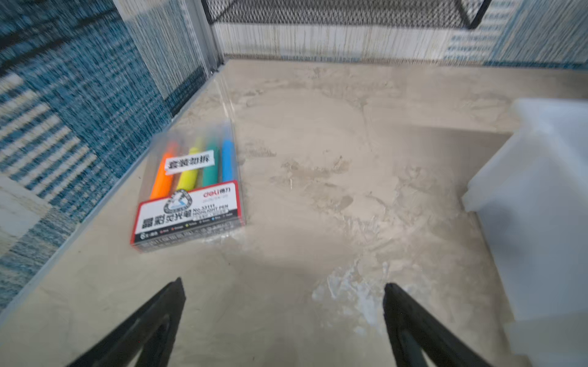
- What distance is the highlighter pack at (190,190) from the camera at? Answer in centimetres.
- About 19.3 cm from the camera.
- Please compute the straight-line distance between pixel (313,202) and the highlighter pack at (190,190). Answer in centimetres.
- roughly 11.6 cm
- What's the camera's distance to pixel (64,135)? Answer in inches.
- Looks like 9.2 in.
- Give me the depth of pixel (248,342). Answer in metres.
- It's 0.135 m away.
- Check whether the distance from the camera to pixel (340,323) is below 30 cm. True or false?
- True
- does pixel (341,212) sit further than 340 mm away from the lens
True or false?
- False
